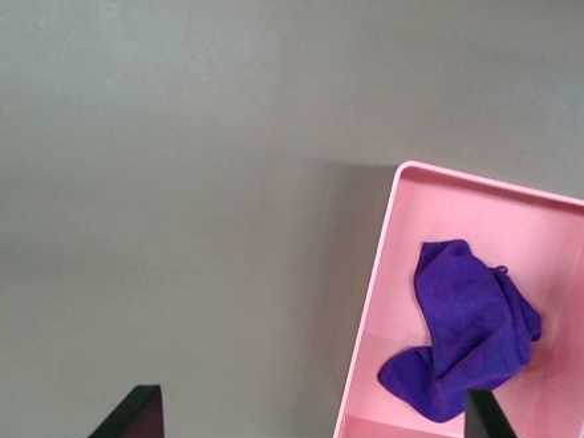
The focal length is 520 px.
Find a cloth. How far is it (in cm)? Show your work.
Location: (485, 327)
Edge pixels: (436, 421), (489, 268)
Apparent span = sqrt((489 - 436)^2 + (421 - 268)^2) = 162 px
Real span ≈ 18.9 cm
Distance from the camera = focal length * real span / apparent span = 520 * 18.9 / 162 = 60.7 cm
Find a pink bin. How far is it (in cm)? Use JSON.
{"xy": [570, 251], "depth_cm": 57.7}
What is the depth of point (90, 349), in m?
0.602
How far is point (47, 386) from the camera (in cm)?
61.1
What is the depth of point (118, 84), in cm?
55.0
